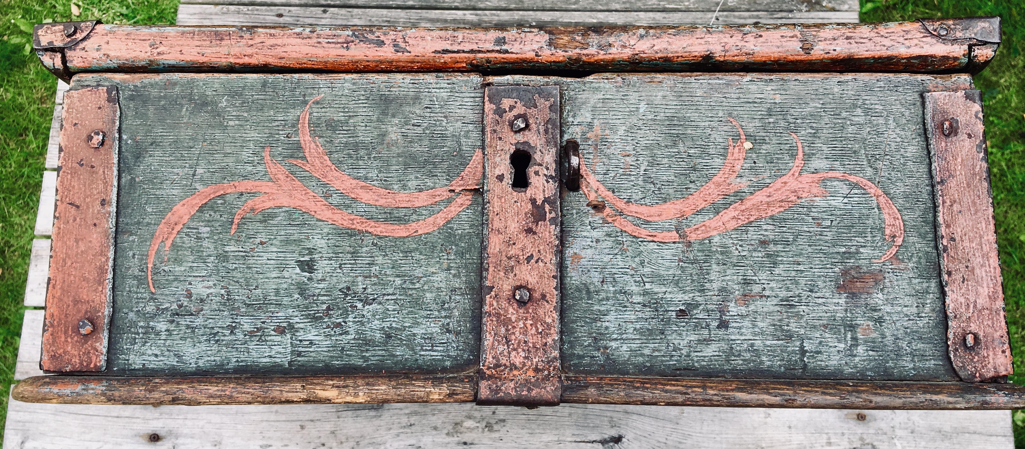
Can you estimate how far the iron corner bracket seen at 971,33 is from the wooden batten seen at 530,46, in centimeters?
about 33 centimeters
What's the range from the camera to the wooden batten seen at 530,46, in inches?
about 20 inches
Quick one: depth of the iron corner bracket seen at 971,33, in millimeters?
about 510 millimeters
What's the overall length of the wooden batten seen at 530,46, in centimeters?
about 71 centimeters
